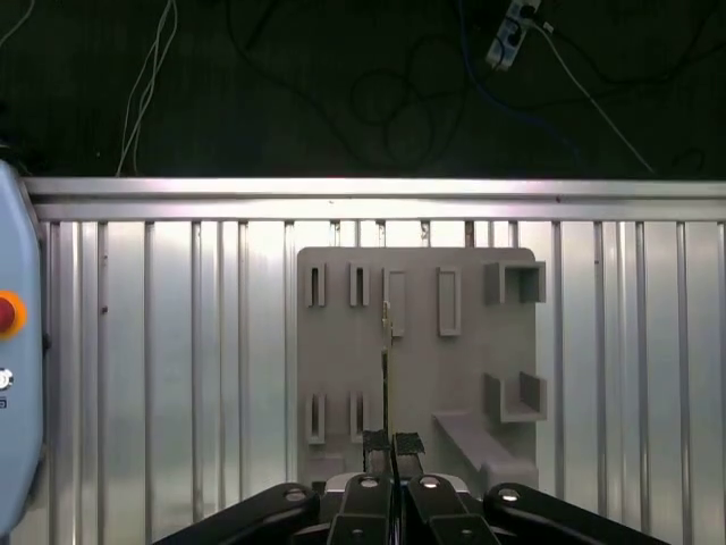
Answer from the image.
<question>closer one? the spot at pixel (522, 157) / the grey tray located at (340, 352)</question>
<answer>the grey tray located at (340, 352)</answer>
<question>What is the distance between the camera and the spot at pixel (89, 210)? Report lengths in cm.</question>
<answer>38.0 centimeters</answer>
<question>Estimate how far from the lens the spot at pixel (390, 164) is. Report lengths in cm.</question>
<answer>122.1 centimeters</answer>
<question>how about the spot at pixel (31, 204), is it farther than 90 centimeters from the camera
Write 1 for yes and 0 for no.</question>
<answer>0</answer>
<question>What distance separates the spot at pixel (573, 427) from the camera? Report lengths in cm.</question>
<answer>40.1 centimeters</answer>
